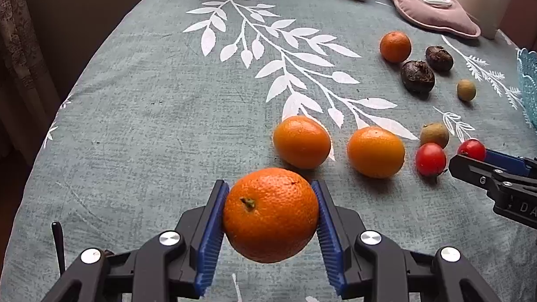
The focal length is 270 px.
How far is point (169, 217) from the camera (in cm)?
15.9
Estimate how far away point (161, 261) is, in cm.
6.4
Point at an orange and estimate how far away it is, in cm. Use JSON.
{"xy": [271, 215], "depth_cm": 9.0}
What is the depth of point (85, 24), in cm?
65.4
